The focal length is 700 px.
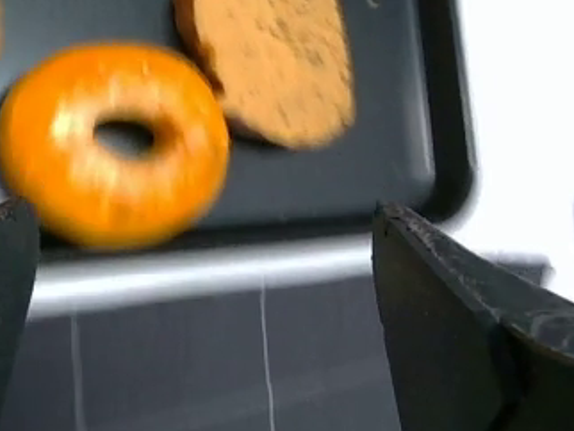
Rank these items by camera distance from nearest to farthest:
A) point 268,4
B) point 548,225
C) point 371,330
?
point 268,4
point 371,330
point 548,225

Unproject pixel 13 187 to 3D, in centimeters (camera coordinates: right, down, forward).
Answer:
(-11.0, -1.1, 27.4)

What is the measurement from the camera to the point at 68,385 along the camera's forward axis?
0.303 metres

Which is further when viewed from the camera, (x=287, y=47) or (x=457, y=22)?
(x=457, y=22)

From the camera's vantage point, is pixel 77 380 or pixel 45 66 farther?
pixel 77 380

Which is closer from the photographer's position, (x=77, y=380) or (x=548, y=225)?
(x=77, y=380)

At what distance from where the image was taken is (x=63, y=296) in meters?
0.303

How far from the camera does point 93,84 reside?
0.275 m

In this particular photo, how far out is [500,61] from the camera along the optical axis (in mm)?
477

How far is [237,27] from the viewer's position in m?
0.335

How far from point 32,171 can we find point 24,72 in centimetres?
5.7

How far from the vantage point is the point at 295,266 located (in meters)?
0.372

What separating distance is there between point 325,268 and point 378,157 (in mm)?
75

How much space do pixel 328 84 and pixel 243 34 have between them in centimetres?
5.4

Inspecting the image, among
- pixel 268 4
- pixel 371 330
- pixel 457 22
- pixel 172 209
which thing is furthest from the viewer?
pixel 457 22

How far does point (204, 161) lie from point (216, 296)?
0.247ft

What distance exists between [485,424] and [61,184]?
0.217 metres

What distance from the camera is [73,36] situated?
31.0 cm

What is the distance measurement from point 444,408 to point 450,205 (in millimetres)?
324

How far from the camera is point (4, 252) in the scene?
126mm

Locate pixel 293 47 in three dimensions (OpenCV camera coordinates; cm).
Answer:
(0.3, -8.6, 35.3)

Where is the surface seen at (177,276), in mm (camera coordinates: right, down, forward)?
(-52, 29, 334)

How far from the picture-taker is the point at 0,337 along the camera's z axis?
0.125 meters
